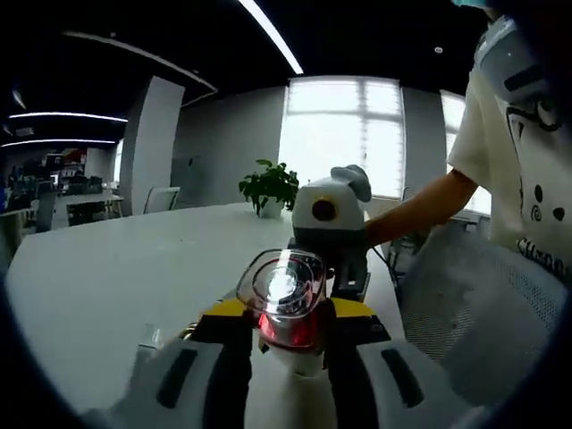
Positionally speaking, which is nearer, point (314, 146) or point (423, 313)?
point (423, 313)

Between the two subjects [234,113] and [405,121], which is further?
[234,113]

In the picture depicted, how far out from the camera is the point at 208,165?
9.749ft

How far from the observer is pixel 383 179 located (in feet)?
7.455

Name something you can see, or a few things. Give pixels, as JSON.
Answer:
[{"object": "white shirt", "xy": [527, 161]}, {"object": "cap", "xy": [281, 281]}]

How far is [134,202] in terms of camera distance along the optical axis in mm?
1934

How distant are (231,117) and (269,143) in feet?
3.041

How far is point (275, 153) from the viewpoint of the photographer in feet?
8.664

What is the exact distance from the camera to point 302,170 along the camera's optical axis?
2.596 metres

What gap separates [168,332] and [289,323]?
8.40 inches

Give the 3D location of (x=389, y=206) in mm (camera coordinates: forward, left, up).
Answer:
(2234, -1294, 98)

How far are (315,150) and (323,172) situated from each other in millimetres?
333

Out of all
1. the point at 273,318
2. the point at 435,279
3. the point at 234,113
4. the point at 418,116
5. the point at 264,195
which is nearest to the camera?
the point at 273,318

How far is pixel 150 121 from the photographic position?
75.62 inches

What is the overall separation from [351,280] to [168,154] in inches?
123.09

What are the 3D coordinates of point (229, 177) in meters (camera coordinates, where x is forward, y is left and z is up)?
(2.878, 0.972, 0.591)

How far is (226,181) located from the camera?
2.896 m

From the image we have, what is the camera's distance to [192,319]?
221 millimetres
